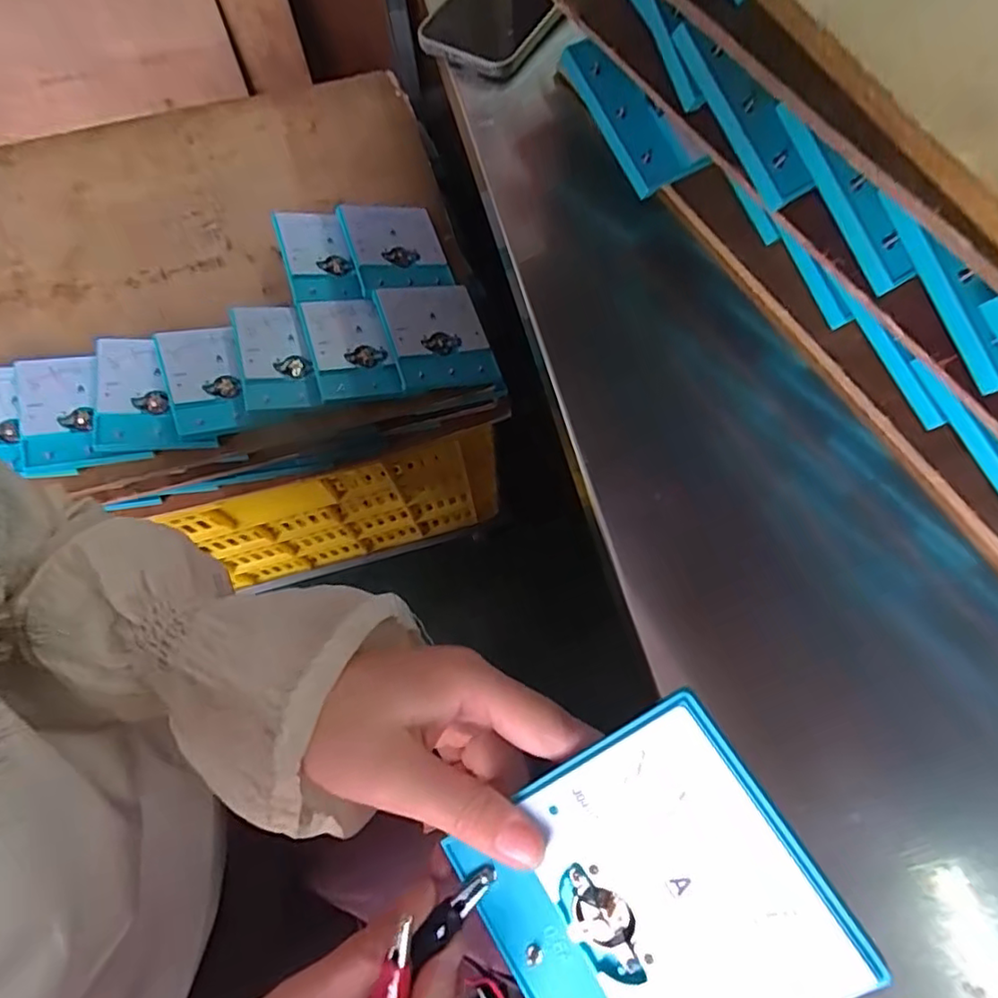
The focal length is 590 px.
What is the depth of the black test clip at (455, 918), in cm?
21.7
